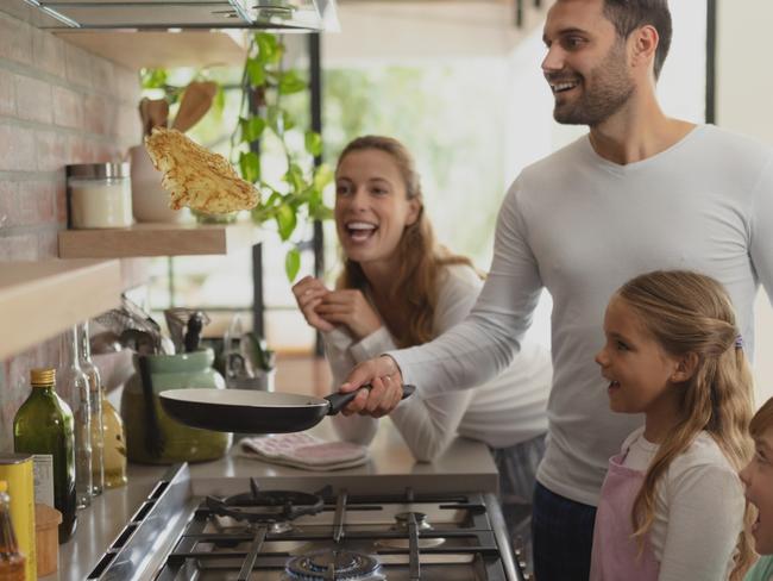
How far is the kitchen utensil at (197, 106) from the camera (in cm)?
236.1
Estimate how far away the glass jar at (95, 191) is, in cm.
198.3
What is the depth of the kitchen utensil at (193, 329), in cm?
218.4
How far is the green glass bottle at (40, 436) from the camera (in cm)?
154.7
